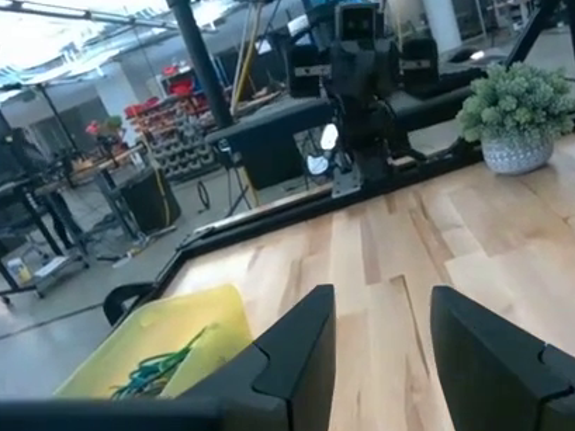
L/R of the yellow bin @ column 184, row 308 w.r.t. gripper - left
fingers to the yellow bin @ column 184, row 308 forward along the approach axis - 25.9 centimetres
